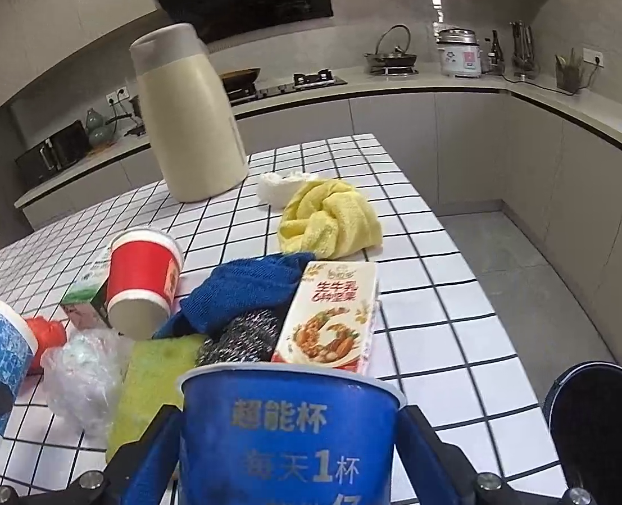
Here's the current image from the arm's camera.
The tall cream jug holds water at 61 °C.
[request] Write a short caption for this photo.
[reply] Assorted household items sit on a grid-patterned table in a modern kitchen.
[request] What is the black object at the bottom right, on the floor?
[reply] It looks like a round black bin.
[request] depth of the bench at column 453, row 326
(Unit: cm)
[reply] 21.4
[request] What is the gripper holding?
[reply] It is holding a blue cup with Chinese writing on it.
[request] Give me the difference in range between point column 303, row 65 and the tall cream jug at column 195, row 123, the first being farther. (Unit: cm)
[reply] 147.6
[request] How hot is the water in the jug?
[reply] 61 °C
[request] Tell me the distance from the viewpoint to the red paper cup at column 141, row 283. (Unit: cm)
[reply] 23.7
